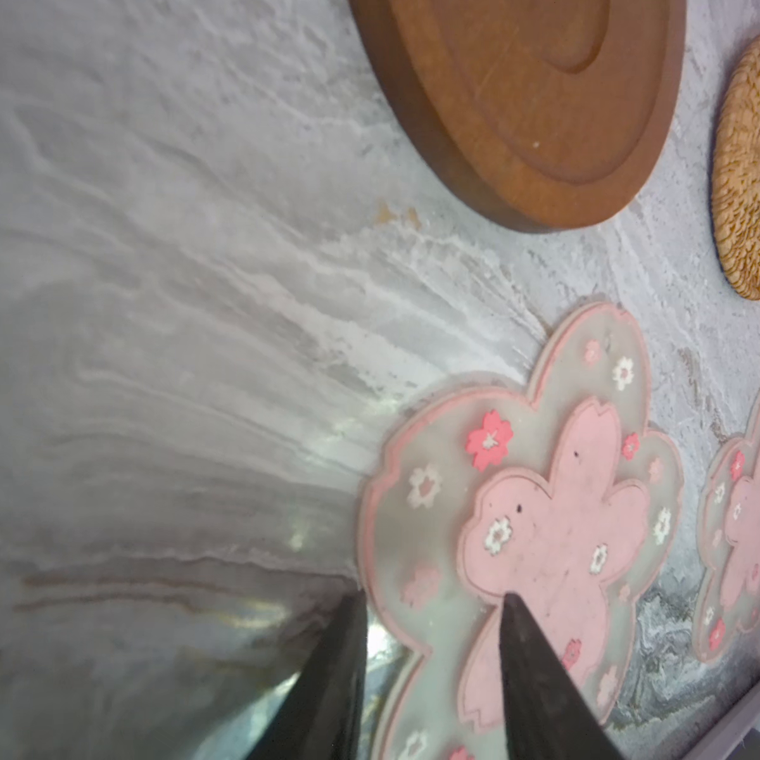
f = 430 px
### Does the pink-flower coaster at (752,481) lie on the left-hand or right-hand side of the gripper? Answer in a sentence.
Relative to the gripper, the pink-flower coaster at (752,481) is on the right.

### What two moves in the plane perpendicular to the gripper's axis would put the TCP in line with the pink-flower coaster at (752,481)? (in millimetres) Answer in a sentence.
The in-plane displacement from the gripper axis to the pink-flower coaster at (752,481) amounts to 182 mm right and 71 mm down.

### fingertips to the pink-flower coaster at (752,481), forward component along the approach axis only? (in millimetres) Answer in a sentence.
Only counting the approach direction, the pink-flower coaster at (752,481) is forward of the fingertip plane by 125 mm.

